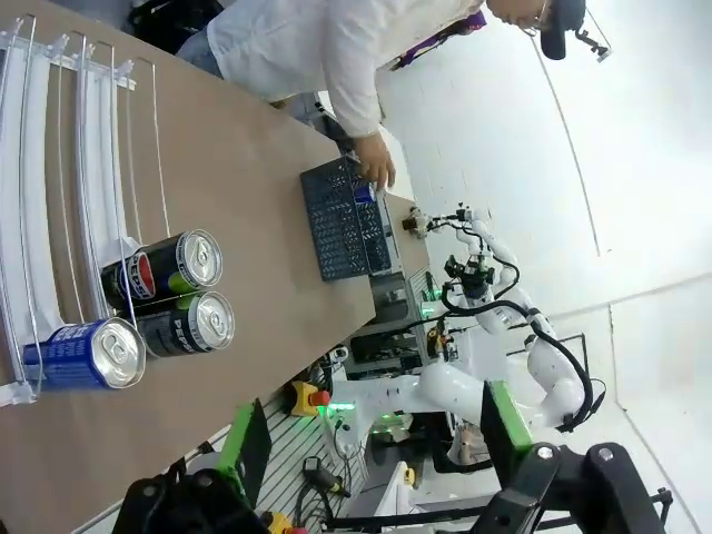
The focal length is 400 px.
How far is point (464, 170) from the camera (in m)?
4.281
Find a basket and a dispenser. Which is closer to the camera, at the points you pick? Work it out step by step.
Basket: pixel (339, 221), depth ≈ 95.2 cm
Dispenser: pixel (68, 167), depth ≈ 35.1 cm
Compare the depths: 35.1 < 95.2
Closer: dispenser
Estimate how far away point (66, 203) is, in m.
0.348
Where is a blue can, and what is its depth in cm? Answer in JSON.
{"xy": [83, 353], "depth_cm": 23.2}
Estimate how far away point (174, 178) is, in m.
0.530
